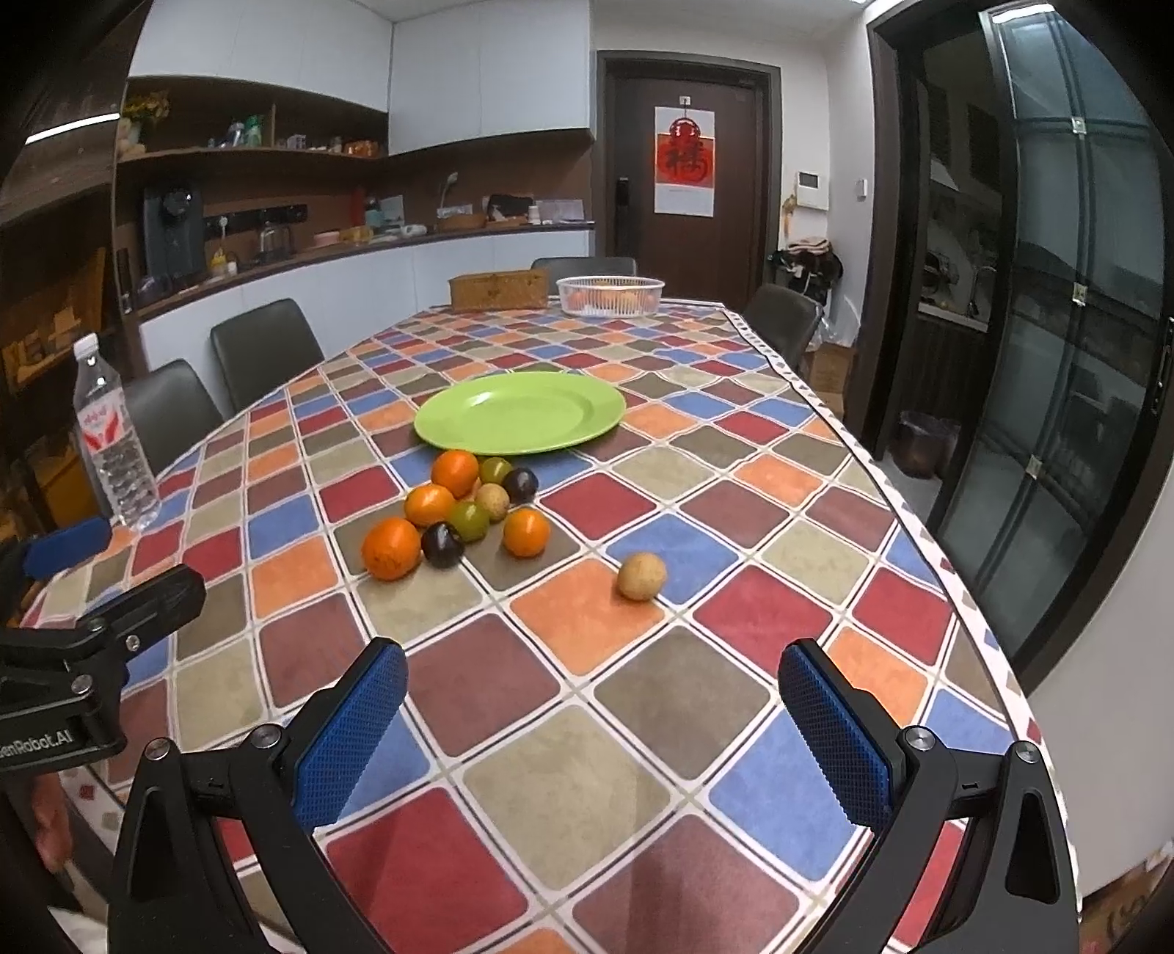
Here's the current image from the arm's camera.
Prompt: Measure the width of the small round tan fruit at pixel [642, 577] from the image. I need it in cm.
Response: roughly 2.8 cm

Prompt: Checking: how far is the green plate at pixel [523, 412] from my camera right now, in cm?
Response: roughly 47.8 cm

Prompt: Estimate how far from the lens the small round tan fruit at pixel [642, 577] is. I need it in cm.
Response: roughly 25.0 cm

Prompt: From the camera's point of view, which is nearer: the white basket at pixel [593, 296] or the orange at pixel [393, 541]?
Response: the orange

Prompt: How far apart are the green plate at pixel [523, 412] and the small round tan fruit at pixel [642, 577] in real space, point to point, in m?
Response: roughly 0.287 m

